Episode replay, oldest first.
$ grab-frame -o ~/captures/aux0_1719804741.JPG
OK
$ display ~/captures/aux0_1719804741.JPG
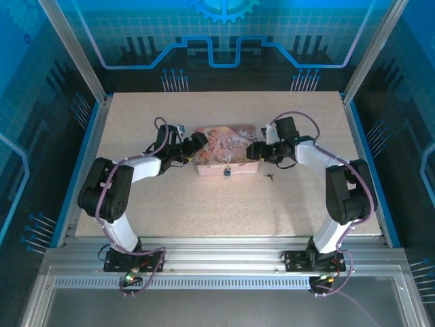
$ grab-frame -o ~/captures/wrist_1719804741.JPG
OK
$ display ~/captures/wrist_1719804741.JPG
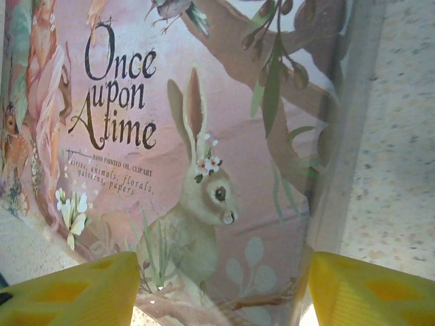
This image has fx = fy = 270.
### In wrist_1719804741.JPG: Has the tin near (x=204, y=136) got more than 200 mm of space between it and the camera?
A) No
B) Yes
A

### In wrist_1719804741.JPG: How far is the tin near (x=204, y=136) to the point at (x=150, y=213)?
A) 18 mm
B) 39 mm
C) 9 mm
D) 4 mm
B

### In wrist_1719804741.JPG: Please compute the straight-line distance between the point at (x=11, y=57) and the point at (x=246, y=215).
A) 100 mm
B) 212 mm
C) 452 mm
B

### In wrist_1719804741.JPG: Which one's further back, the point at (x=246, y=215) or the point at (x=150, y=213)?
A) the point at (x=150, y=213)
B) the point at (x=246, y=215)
A

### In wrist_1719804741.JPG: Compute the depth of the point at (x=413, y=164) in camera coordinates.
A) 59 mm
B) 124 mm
B

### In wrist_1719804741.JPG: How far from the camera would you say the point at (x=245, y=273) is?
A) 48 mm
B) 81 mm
B

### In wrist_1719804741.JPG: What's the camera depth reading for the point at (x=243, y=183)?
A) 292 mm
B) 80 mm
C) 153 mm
B

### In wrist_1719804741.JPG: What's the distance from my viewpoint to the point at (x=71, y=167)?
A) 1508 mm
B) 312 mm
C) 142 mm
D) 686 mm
C

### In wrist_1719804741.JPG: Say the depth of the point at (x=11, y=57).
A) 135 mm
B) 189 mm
B

